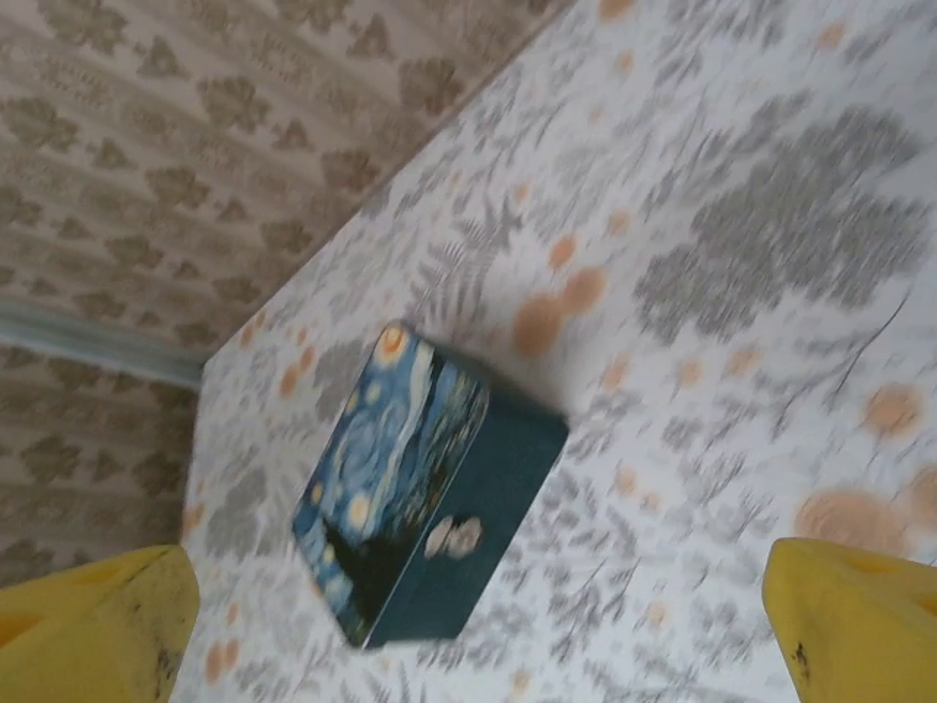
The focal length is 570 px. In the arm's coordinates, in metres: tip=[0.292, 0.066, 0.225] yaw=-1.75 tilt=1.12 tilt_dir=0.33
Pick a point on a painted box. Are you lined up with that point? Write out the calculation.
Painted box: pixel (437, 460)
Going straight down, the gripper lands at: (855, 604)
Error right in the picture ~ -0.166 m
Error up in the picture ~ 0.081 m
Picture right, in the arm's axes = (cos(yaw), sin(yaw)) = (cos(-1.75), sin(-1.75)) = (-0.178, -0.984)
Picture up, in the arm's axes = (-sin(yaw), cos(yaw)) = (0.984, -0.178)
Move = error right * picture right + error up * picture up = -0.166 * (-0.178, -0.984) + 0.081 * (0.984, -0.178) = (0.109, 0.149) m
Goal = tip + move = (0.292, 0.066) + (0.109, 0.149) = (0.401, 0.215) m
Length of the move = sqrt(0.109**2 + 0.149**2) = 0.185 m
Lined up (within 0.02 m)? 0.185 >= 0.02, so no
